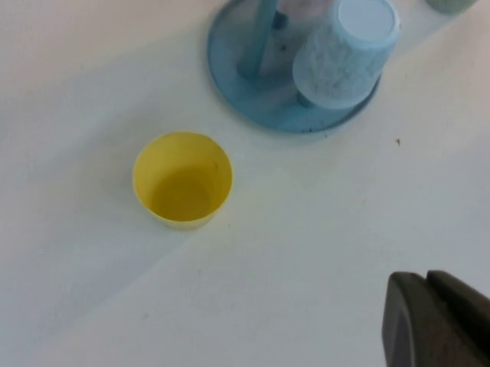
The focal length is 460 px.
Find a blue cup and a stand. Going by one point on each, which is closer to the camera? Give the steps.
Blue cup: at (344, 53), depth ~ 36.5 cm
Stand: at (230, 69), depth ~ 49.7 cm
Comparison: 36.5 < 49.7
Closer: blue cup
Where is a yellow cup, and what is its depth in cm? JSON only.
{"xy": [182, 180], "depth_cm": 44.5}
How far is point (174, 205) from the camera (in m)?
0.44
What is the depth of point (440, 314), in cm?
8.7
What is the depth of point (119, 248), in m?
0.43
